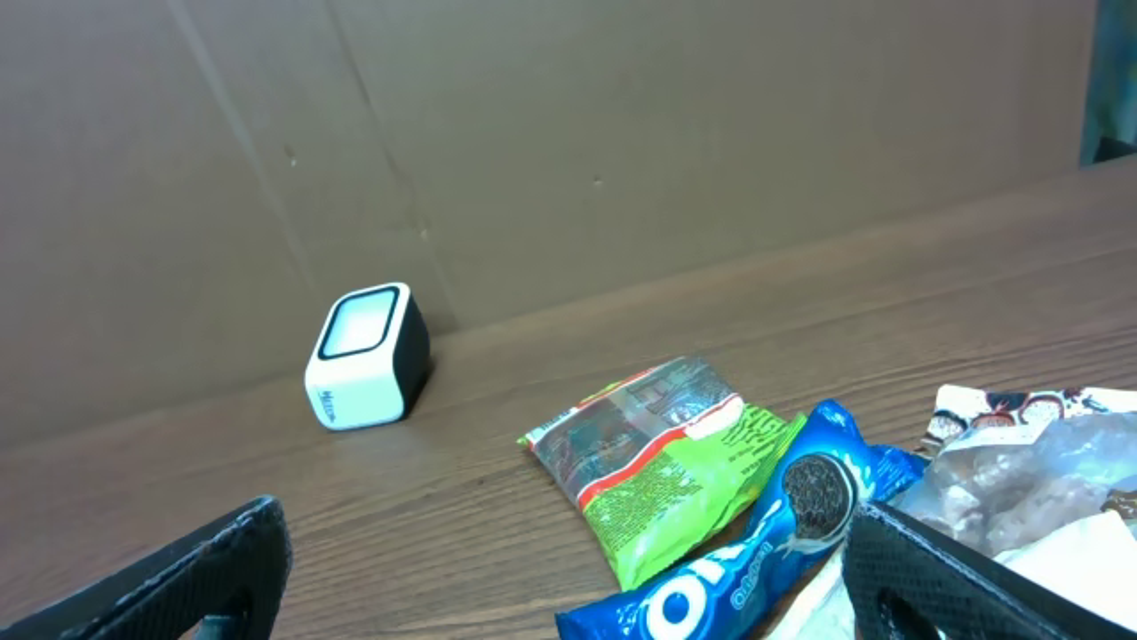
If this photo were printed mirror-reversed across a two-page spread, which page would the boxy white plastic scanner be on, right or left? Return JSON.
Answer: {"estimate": "right"}
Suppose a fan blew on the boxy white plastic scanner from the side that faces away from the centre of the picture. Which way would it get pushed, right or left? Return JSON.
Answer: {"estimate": "right"}
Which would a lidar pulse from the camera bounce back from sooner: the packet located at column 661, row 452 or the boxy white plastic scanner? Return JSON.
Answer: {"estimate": "the packet"}
